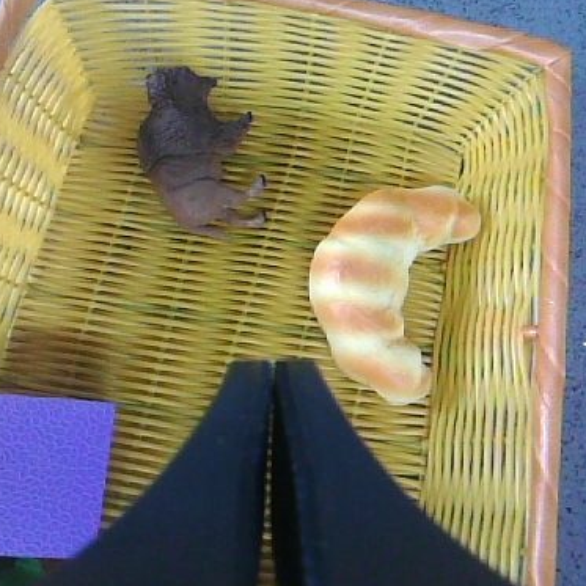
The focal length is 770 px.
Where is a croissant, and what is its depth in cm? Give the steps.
Position in the image: (358, 282)
Edge pixels: (353, 379), (413, 189)
Size in the image = √((413 − 353)² + (379 − 189)²) = 199 px
Real size ≈ 9.9 cm
Depth = focal length × real size / size in the image = 770 × 9.9 / 199 = 38.3 cm
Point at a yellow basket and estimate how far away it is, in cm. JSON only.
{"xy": [47, 278], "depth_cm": 39.5}
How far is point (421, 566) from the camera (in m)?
0.064
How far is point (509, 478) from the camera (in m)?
0.333
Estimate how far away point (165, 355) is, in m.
0.388
